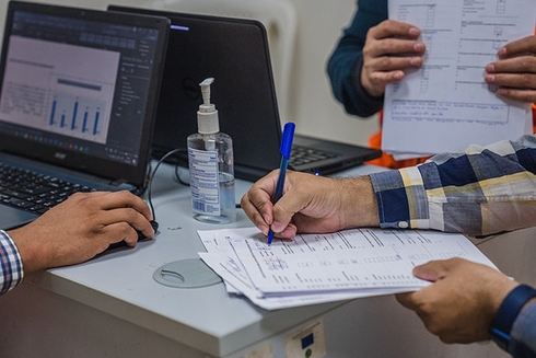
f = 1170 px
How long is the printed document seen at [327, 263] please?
0.30 m.
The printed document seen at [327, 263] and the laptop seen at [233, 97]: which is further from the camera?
The laptop.
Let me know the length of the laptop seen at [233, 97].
0.37 m.
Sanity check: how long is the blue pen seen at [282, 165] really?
0.14 m.
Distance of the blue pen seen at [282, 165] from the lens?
1.35 m.
